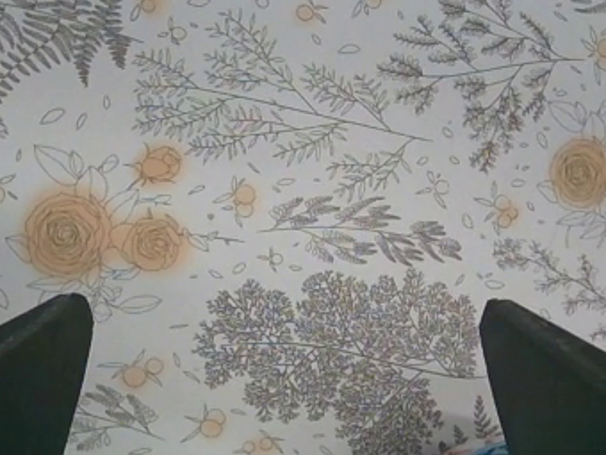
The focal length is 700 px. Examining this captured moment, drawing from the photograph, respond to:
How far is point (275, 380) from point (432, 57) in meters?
0.19

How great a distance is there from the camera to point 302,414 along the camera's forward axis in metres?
0.37

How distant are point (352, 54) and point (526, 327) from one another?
26.3 cm

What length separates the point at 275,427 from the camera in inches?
14.41

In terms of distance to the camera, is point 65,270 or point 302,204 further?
point 302,204

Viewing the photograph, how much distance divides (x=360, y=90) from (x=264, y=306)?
0.12 metres

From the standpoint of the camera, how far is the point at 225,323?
35.7 cm

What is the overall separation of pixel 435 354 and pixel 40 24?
0.26 meters

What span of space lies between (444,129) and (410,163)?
26mm

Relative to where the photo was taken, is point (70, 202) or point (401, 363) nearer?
point (70, 202)

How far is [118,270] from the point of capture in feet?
1.13

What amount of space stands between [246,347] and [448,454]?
11.3cm

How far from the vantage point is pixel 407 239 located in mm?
376

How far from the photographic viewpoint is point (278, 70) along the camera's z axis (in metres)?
0.36

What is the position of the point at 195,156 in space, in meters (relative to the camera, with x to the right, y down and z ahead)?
(-0.054, -0.036, 0.349)

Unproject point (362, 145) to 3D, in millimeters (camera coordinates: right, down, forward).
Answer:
(31, -43, 368)

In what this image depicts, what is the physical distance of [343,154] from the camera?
14.40 inches

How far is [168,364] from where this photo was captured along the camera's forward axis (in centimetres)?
35.2

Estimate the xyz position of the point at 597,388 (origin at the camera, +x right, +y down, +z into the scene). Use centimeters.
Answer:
(4.0, 2.2, 9.5)

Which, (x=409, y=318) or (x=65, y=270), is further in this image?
(x=409, y=318)

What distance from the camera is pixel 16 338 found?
0.11 m
